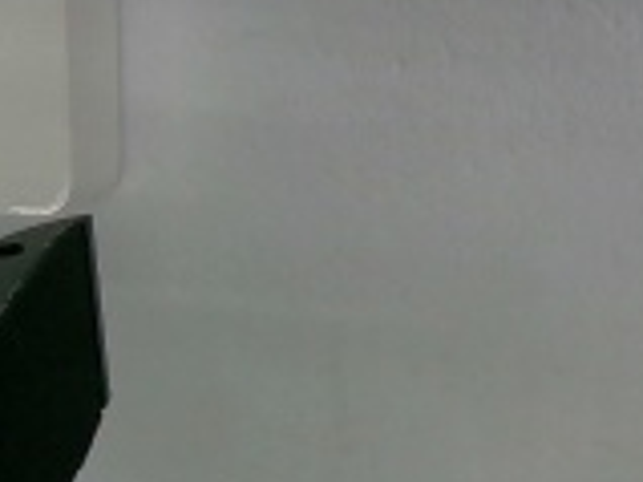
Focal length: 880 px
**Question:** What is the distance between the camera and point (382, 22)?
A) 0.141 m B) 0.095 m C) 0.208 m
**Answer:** C

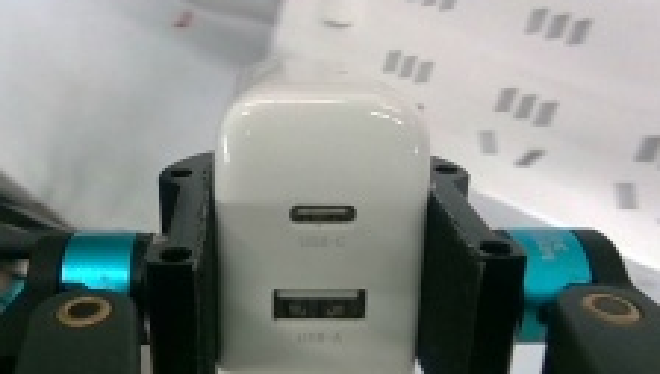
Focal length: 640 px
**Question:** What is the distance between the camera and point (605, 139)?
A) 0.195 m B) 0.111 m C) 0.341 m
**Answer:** A

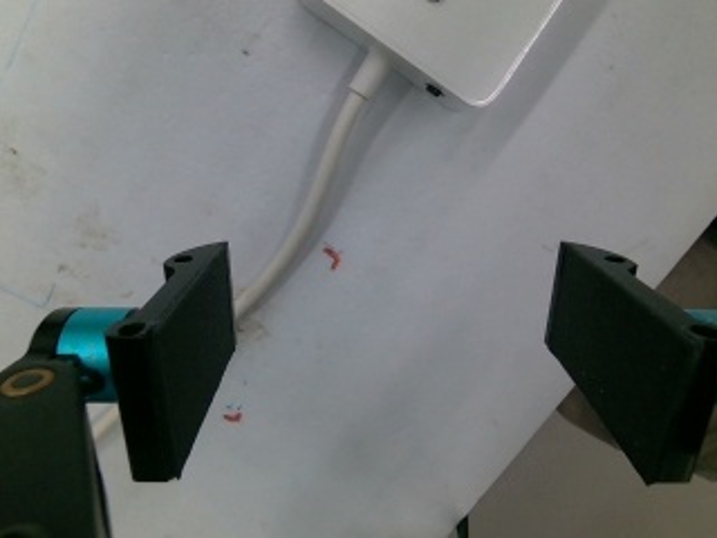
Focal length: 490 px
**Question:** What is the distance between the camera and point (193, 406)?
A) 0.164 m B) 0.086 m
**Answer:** B

